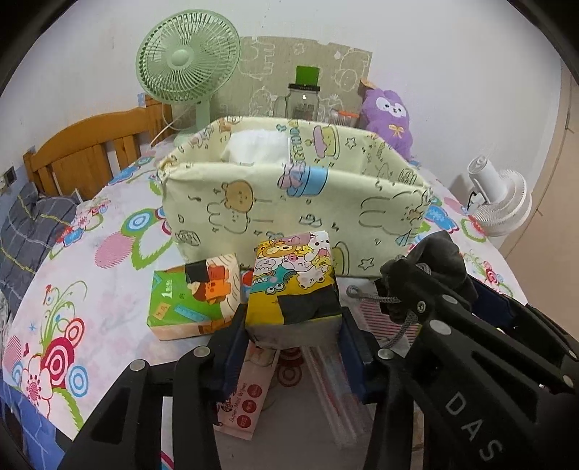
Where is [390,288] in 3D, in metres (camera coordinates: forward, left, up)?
(0.109, -0.052, -0.019)

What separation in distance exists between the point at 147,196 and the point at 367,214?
0.30 m

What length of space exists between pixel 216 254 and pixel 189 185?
65 millimetres

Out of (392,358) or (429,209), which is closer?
(392,358)

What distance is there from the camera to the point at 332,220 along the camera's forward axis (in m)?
0.15

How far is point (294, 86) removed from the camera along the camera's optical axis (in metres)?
0.38

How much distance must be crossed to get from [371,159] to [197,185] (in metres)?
0.20

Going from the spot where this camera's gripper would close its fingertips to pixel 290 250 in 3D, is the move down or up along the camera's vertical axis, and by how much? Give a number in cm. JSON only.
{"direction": "up", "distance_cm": 3.6}

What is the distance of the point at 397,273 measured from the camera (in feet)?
0.34

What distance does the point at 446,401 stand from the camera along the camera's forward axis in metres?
0.03

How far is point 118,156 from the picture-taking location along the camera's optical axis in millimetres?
533

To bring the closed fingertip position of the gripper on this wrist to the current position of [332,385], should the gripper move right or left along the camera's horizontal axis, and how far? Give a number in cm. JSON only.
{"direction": "right", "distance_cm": 2.7}

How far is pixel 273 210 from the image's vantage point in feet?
0.46

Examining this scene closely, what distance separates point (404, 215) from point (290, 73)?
21.97 inches

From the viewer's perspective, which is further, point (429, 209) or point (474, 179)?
point (474, 179)

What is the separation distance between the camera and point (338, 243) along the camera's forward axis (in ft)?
0.53

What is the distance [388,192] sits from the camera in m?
0.13

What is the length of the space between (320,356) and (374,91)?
62.4 centimetres

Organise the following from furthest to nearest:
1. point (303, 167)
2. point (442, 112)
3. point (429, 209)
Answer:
point (442, 112)
point (429, 209)
point (303, 167)

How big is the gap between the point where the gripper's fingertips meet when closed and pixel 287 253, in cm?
3.5

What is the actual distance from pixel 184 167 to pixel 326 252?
10.3 cm

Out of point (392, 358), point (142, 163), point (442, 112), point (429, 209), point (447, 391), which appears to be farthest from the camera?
point (442, 112)

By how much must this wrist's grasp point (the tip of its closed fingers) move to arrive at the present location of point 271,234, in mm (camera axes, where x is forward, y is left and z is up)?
(26, 14, 48)

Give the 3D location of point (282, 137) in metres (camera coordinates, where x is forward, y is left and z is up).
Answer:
(0.222, 0.011, 0.127)

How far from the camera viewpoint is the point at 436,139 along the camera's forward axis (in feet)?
1.86

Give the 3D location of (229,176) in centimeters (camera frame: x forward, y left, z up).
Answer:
(12.2, 3.6, 4.5)

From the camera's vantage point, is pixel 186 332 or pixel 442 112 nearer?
pixel 186 332
